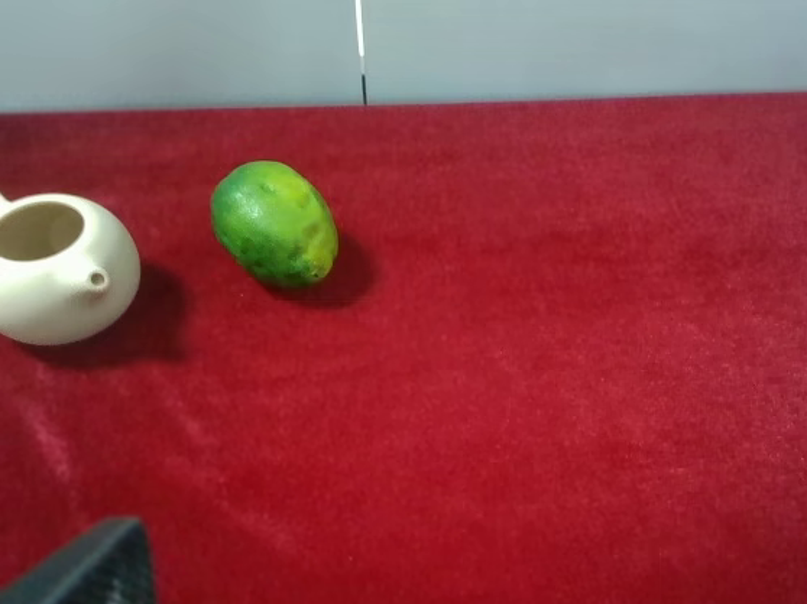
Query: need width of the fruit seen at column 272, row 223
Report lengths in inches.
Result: 3.1 in.
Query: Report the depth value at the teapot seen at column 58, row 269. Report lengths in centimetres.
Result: 45.1 cm.
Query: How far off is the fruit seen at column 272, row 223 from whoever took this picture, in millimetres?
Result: 491 mm.
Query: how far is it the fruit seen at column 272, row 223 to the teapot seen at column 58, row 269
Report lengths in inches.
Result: 4.4 in.
